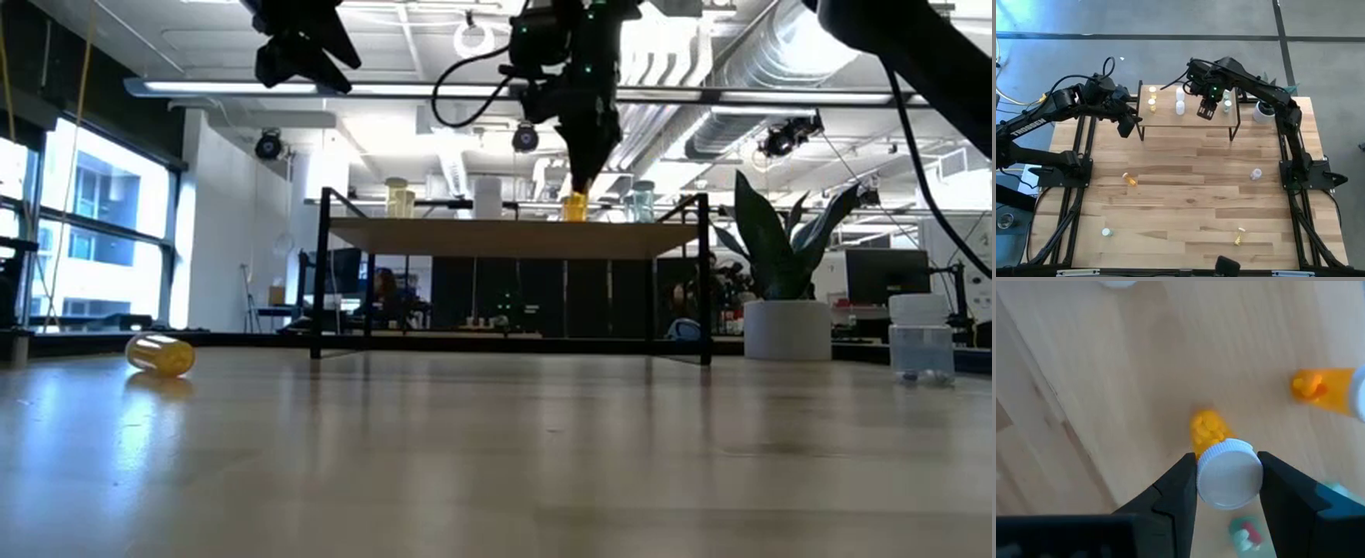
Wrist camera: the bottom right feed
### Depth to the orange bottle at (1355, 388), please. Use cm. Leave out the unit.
9.2

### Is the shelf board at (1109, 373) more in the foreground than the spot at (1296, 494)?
No

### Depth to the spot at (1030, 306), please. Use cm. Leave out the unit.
13.8

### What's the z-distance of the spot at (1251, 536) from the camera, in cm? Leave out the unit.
15.9

